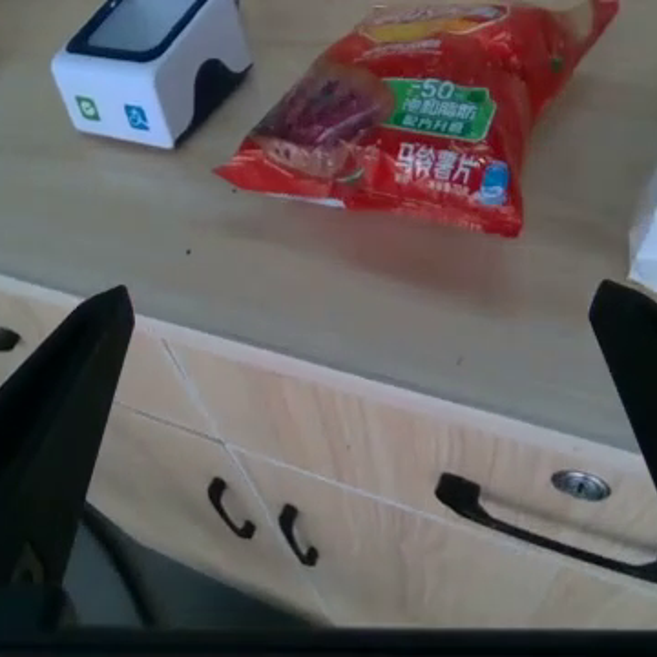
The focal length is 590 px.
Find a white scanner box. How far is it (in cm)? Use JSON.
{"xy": [146, 68], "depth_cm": 36.2}
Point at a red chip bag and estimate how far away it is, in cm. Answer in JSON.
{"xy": [420, 112], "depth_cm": 28.1}
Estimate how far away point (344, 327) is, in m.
0.286
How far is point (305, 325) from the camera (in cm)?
29.1
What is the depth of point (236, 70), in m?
0.426
